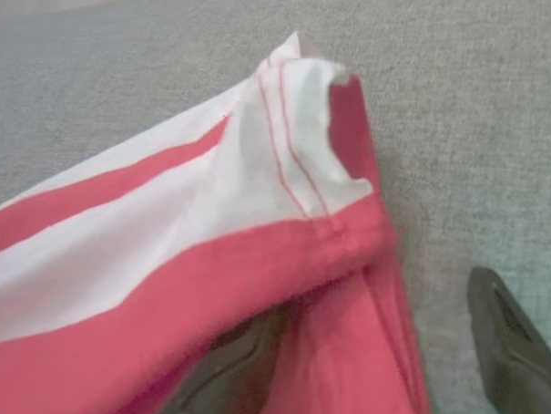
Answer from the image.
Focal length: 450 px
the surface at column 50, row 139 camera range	7 in
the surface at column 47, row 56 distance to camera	9 in
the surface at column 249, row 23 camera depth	7 in
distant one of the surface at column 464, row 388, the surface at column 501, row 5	the surface at column 501, row 5
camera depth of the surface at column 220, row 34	7 in
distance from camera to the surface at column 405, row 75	5 in
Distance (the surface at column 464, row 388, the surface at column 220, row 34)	6 in
